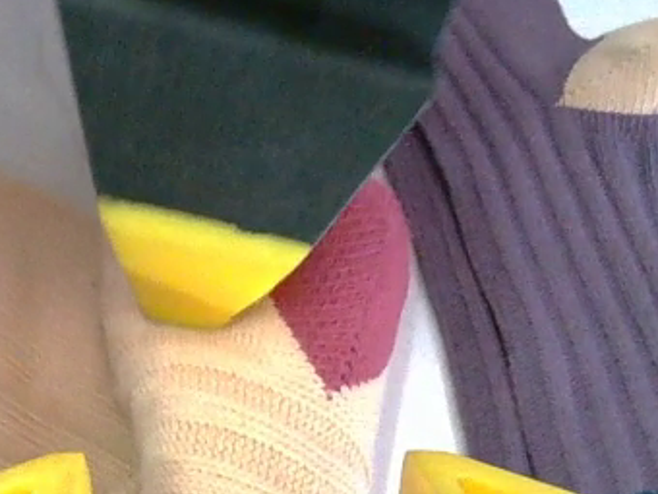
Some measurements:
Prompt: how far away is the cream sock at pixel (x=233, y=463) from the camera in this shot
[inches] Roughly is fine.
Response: 5 inches.

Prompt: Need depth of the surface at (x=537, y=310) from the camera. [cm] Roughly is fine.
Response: 20 centimeters.

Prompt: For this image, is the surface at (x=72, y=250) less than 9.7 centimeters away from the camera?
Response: No.

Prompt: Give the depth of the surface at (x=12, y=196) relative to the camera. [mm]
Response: 164 millimeters.

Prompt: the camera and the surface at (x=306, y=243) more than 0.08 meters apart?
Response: Yes.

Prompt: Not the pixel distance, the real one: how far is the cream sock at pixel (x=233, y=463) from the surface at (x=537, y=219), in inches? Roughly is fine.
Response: 5 inches.

